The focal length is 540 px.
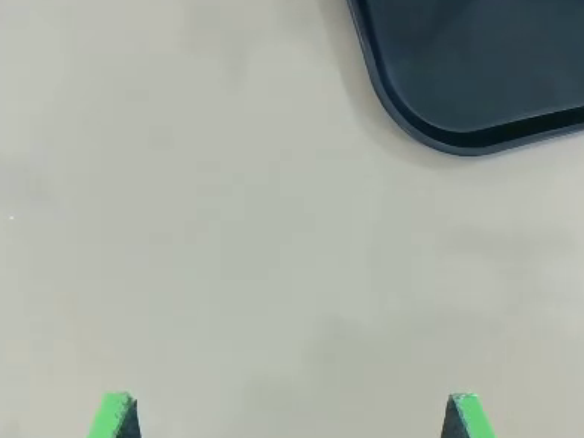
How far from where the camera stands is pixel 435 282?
326 millimetres

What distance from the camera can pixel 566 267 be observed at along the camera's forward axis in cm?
33.6

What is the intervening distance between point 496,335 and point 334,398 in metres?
0.116

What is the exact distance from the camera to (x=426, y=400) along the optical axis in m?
0.335

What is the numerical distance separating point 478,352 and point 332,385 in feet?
0.329

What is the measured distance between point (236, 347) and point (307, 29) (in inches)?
7.59

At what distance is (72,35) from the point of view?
28.7 centimetres

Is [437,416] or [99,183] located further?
[437,416]

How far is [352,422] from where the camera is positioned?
33.1 centimetres

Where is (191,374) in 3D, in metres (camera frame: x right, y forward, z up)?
(-0.062, 0.316, -0.094)

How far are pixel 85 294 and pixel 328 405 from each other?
16.6 centimetres

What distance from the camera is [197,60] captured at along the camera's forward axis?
29.6 cm

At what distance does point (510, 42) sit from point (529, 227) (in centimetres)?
11.9

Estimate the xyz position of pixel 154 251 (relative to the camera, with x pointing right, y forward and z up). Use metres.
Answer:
(-0.080, 0.305, -0.018)

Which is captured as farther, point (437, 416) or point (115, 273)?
point (437, 416)

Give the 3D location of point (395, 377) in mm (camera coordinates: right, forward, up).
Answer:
(67, 331, -101)

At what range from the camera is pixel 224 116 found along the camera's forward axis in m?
0.302

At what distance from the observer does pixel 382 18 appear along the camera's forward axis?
0.984ft

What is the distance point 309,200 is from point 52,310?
0.168 meters

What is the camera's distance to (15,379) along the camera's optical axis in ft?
0.996
